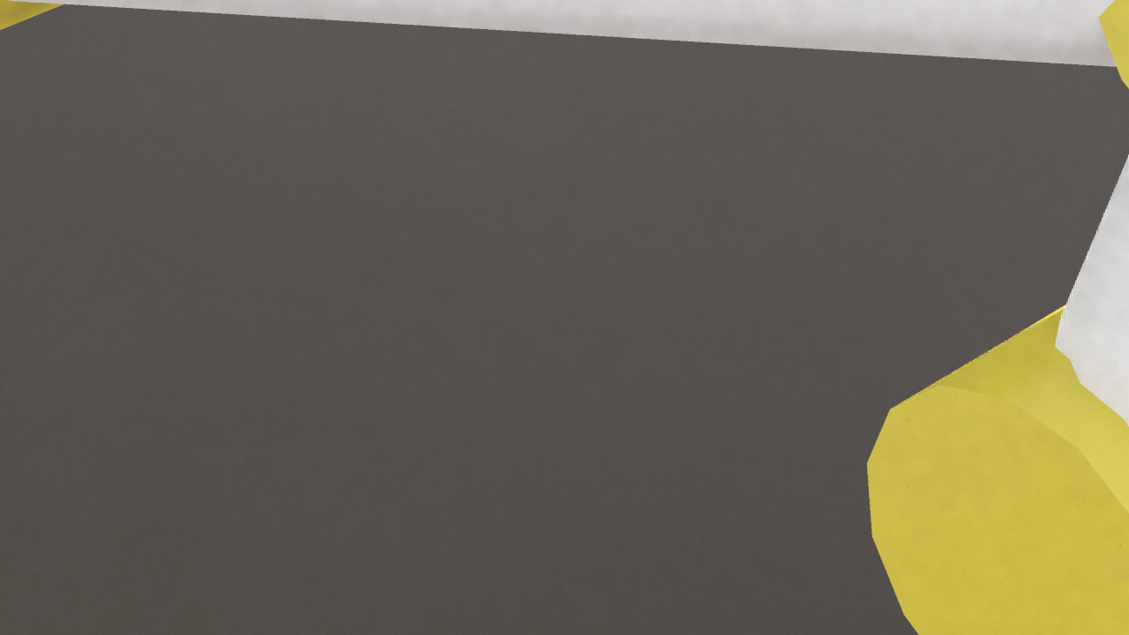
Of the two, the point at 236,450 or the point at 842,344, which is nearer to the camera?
the point at 842,344

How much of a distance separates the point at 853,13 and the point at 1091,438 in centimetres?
7.4

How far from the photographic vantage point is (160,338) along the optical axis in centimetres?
94.0

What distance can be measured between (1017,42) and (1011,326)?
45.4cm

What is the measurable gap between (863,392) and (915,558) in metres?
0.41

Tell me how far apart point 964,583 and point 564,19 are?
110 millimetres

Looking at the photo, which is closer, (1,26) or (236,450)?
(1,26)

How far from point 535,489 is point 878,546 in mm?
467

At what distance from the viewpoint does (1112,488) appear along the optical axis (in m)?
0.42

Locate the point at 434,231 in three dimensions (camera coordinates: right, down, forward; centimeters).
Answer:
(-3.9, -2.6, 88.1)

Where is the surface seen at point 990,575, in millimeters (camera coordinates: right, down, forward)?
(66, 40, 453)

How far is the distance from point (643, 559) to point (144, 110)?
0.22 metres

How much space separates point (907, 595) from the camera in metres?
0.47

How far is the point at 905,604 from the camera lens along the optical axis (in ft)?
1.55

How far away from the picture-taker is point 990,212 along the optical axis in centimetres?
82.1

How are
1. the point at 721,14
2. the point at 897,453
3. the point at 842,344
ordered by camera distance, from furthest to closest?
the point at 842,344 > the point at 897,453 > the point at 721,14

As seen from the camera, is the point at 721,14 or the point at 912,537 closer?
the point at 721,14

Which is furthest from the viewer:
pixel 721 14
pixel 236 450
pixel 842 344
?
pixel 236 450

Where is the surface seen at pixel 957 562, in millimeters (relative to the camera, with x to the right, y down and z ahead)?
(62, 39, 458)

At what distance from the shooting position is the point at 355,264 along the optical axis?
0.90m

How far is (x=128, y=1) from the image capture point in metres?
0.48

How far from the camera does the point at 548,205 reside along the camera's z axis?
863mm

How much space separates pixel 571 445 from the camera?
3.019ft
